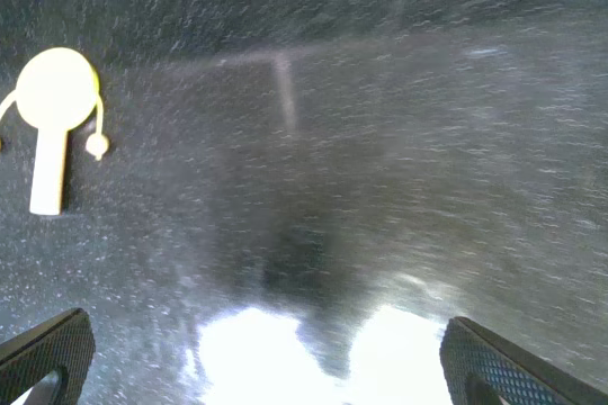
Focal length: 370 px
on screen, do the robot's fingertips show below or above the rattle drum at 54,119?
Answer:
Below.
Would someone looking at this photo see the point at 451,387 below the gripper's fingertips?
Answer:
Yes.
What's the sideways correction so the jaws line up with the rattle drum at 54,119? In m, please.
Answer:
Left: 0.130 m.
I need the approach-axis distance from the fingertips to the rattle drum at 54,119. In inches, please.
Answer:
5.6 in.
